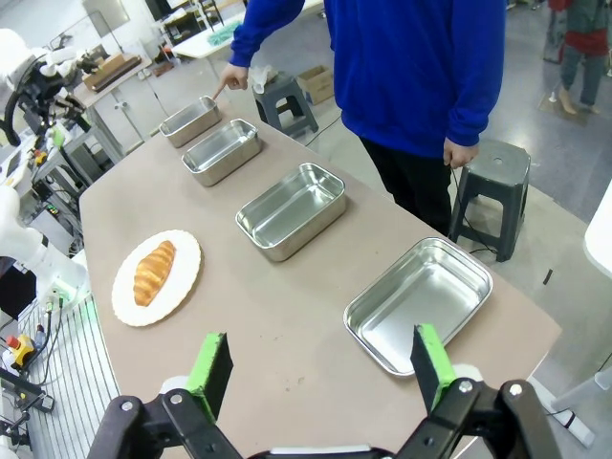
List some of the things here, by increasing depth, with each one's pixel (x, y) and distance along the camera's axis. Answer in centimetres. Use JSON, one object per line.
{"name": "rectangular metal tray", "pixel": [435, 282], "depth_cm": 48.3}
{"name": "croissant", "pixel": [151, 273], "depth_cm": 61.2}
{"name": "white plate", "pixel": [184, 274], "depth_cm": 62.3}
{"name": "rectangular metal tray", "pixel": [309, 199], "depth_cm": 66.3}
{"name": "rectangular metal tray", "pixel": [224, 151], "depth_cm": 86.3}
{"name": "rectangular metal tray", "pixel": [197, 118], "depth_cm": 93.0}
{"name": "gray plastic stool", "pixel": [500, 170], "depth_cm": 113.7}
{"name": "cardboard box", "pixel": [114, 62], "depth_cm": 179.1}
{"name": "gray plastic stool", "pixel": [283, 86], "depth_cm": 203.9}
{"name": "cardboard box", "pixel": [316, 82], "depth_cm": 242.8}

